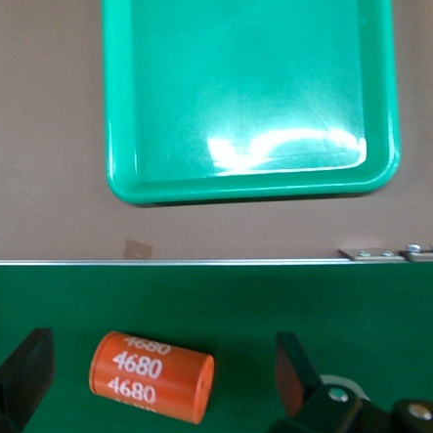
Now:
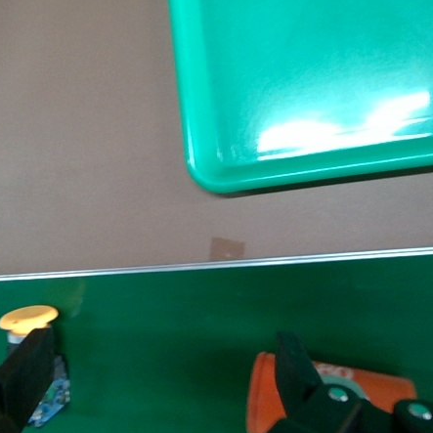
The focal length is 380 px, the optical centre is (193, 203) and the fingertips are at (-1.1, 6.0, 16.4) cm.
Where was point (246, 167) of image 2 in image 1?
[157, 183]
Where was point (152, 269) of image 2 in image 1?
[59, 262]
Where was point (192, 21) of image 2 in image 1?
[122, 56]
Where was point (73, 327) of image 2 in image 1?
out of view
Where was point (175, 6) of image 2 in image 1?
[108, 42]
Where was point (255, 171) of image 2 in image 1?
[164, 187]
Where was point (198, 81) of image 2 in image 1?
[123, 107]
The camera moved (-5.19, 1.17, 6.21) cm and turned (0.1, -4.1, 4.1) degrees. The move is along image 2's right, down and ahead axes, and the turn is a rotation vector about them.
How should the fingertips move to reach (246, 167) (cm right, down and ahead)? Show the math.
In image 1: (157, 183)
Lens distortion: small
Corrected for the turn = (157, 183) rotated by (-0.1, 4.1, -4.1) degrees = (183, 185)
Parallax in x = 183 - 246 = -63 px
Pixels from centre = 183 - 193 = -10 px
Depth = (focal length × move right - pixels from centre × move ahead) / parallax = (380 × (-5.19) - (-10) × 6.21) / (-63) = (-1972.2 - (-62.1)) / (-63) = -1910.1 / (-63) = 30.3 cm
Right of the camera = (x - centre x) × depth / focal length = (246 - 193) × 30.3 / 380 = 4.2 cm
Down from the camera = (y - centre y) × depth / focal length = (167 - 203) × 30.3 / 380 = -2.9 cm
Offset = (right, down, depth) - fingertips = (4.2, -2.9, 30.3) - (-1.1, 6.0, 16.4) = (5.3, -8.9, 13.9) cm
Between the fingers? no
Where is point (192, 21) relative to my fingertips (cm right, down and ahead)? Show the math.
In image 1: (122, 56)
Lens distortion: small
Corrected for the turn = (122, 56) rotated by (-0.1, 4.1, -4.1) degrees = (140, 63)
Parallax in x = 140 - 192 = -52 px
Pixels from centre = 140 - 193 = -53 px
Depth = (focal length × move right - pixels from centre × move ahead) / parallax = (380 × (-5.19) - (-53) × 6.21) / (-52) = (-1972.2 - (-329.13)) / (-52) = -1643.07 / (-52) = 31.6 cm
Right of the camera = (x - centre x) × depth / focal length = (192 - 193) × 31.6 / 380 = -0.1 cm
Down from the camera = (y - centre y) × depth / focal length = (21 - 203) × 31.6 / 380 = -15.1 cm
Offset = (right, down, depth) - fingertips = (-0.1, -15.1, 31.6) - (-1.1, 6.0, 16.4) = (1.0, -21.1, 15.2) cm
Between the fingers? no
